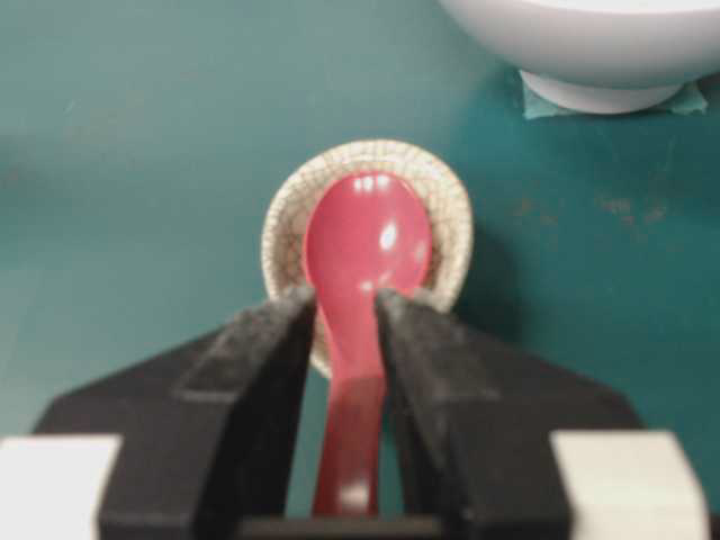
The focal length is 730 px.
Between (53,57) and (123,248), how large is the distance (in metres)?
0.143

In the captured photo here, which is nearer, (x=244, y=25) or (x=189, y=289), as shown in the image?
(x=189, y=289)

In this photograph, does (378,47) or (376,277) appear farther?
(378,47)

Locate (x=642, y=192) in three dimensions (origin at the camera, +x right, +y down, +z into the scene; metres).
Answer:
(0.096, -0.029, 0.244)

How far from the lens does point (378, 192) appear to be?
228 mm

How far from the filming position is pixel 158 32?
353 mm

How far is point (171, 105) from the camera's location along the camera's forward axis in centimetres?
31.3

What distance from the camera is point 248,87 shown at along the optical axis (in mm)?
314

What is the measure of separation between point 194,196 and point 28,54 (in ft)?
0.487

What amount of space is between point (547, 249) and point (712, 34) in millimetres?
76

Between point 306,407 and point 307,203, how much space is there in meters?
0.067

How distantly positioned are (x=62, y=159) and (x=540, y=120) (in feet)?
0.626

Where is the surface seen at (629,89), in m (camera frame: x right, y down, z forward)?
(0.090, -0.063, 0.240)

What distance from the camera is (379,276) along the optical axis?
0.708 feet

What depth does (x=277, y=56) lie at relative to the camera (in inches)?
12.87

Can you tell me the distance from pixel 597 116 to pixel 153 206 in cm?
16.9

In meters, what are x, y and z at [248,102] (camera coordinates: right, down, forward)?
(-0.045, -0.075, 0.307)

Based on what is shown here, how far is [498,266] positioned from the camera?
0.763ft

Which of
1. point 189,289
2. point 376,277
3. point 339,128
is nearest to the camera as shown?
point 376,277

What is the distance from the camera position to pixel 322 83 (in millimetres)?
309

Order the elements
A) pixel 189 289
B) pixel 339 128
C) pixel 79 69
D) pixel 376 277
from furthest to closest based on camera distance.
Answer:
pixel 79 69 > pixel 339 128 > pixel 189 289 > pixel 376 277

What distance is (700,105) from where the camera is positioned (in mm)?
265

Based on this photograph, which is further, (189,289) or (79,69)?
(79,69)
